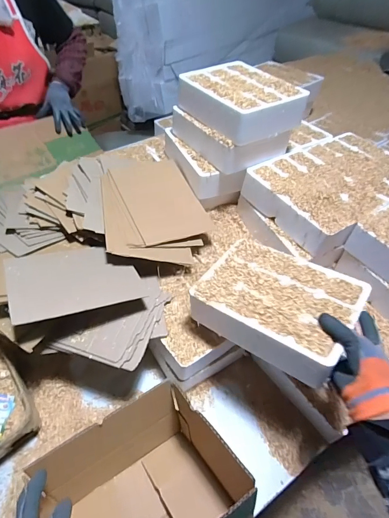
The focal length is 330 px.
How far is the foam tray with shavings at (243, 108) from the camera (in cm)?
73.4
